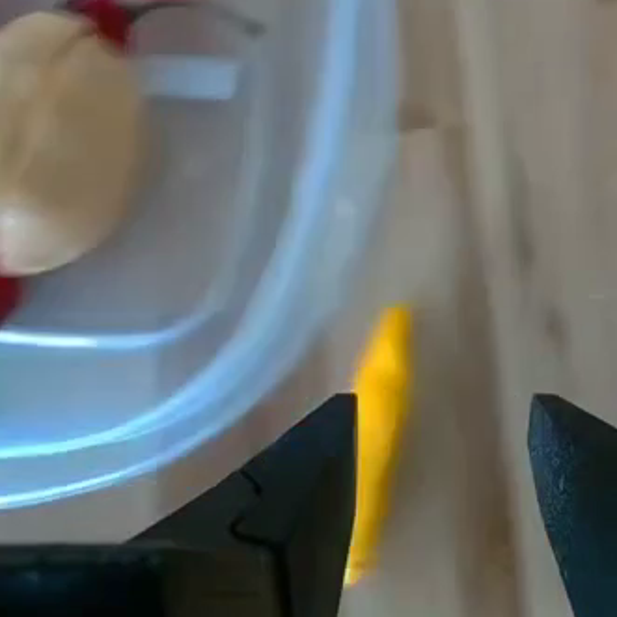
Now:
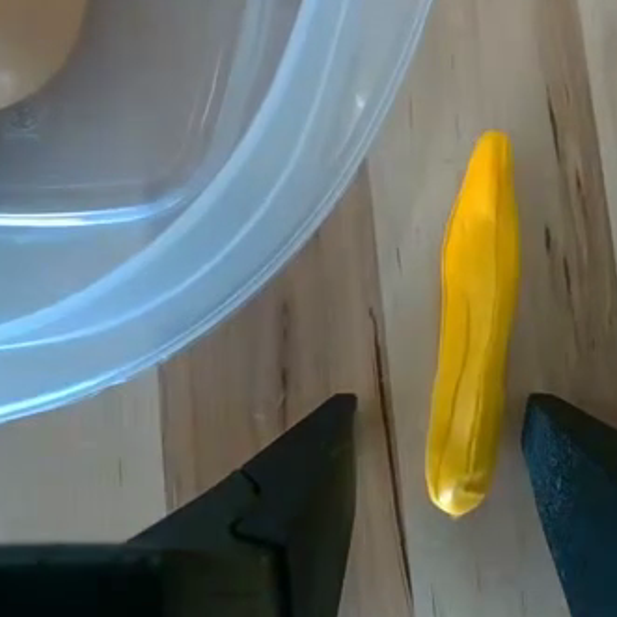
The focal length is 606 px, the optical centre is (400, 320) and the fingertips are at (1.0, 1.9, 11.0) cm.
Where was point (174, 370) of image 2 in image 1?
[168, 472]
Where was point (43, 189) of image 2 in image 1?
[80, 320]
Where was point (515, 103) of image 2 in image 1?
[427, 281]
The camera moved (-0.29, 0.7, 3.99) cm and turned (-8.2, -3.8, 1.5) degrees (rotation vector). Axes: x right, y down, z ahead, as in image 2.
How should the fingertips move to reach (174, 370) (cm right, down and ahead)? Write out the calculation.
Match in image 1: (168, 472)
Lens distortion: small
With the camera's turn undone = (168, 472) rotated by (8.2, 3.8, -1.5) degrees = (221, 385)
Shift in x = 221 - 174 = 47 px
Pixels from centre = 221 - 400 = -179 px
Depth = (focal length × move right - pixels from centre × move ahead) / shift = (606 × (-0.29) - (-179) × 3.99) / 47 = (-175.74 - (-714.21)) / 47 = 538.47 / 47 = 11.5 cm
Right of the camera = (x - centre x) × depth / focal length = (174 - 400) × 11.5 / 606 = -4.3 cm
Down from the camera = (y - centre y) × depth / focal length = (370 - 320) × 11.5 / 606 = 0.9 cm
From the fingertips = (right, down, depth) - fingertips = (-4.3, 0.9, 11.5) - (1.0, 1.9, 11.0) = (-5.3, -1.0, 0.5) cm
If I closed now, would that point be between the fingertips? no
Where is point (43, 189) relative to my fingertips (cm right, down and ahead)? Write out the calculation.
Match in image 1: (80, 320)
Lens distortion: small
With the camera's turn undone = (80, 320) rotated by (8.2, 3.8, -1.5) degrees = (126, 242)
Shift in x = 126 - 43 = 83 px
Pixels from centre = 126 - 400 = -274 px
Depth = (focal length × move right - pixels from centre × move ahead) / shift = (606 × (-0.29) - (-274) × 3.99) / 83 = (-175.74 - (-1093.26)) / 83 = 917.52 / 83 = 11.1 cm
Right of the camera = (x - centre x) × depth / focal length = (43 - 400) × 11.1 / 606 = -6.5 cm
Down from the camera = (y - centre y) × depth / focal length = (189 - 320) × 11.1 / 606 = -2.4 cm
From the fingertips = (right, down, depth) - fingertips = (-6.5, -2.4, 11.1) - (1.0, 1.9, 11.0) = (-7.5, -4.3, 0.1) cm
If I closed now, would that point be between the fingertips? no
